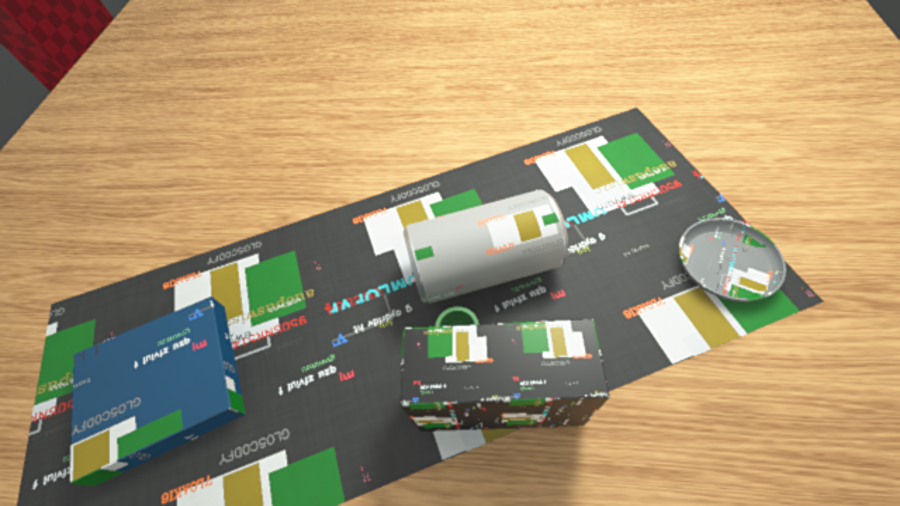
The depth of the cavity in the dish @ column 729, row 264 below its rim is 1 cm.
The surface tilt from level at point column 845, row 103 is 0°.
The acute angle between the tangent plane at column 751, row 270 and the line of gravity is 90°.
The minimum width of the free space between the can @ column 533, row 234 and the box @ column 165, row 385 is 16 cm.
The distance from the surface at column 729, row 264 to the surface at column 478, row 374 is 25 cm.
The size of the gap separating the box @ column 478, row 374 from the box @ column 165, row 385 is 14 cm.
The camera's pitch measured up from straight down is 33°.
